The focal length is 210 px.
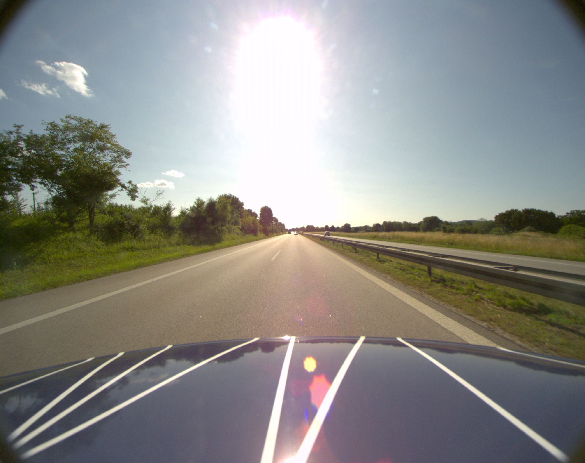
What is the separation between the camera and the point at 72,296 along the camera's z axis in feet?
19.2

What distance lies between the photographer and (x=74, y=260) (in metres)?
10.6

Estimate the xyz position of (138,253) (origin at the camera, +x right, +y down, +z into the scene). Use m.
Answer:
(-11.08, 1.43, 14.62)

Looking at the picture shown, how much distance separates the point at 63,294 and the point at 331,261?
9.96m

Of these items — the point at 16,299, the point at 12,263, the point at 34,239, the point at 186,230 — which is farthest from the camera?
the point at 186,230

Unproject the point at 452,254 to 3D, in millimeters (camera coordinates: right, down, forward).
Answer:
(11184, 1454, 14472)

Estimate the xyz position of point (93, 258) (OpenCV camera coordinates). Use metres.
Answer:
(-11.29, 1.39, 11.56)

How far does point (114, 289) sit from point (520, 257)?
21.8 m

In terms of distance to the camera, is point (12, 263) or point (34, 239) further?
point (34, 239)

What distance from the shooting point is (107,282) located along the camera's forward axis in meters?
7.61

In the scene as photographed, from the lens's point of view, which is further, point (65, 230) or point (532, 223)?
point (532, 223)

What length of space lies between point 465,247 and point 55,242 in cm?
3088

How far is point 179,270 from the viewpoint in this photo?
9.51 metres

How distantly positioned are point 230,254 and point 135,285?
914cm

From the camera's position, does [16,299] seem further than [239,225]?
No

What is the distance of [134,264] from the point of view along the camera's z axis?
477 inches

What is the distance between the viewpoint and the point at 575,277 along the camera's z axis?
7.31m

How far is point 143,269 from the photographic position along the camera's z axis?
10.3 meters

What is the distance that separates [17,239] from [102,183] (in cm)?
453

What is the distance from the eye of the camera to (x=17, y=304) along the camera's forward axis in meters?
5.29

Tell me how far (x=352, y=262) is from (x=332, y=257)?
208 cm

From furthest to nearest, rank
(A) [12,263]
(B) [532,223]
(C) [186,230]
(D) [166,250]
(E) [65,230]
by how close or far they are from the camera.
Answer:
(B) [532,223]
(C) [186,230]
(D) [166,250]
(E) [65,230]
(A) [12,263]

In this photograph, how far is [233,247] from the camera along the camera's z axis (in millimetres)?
23441
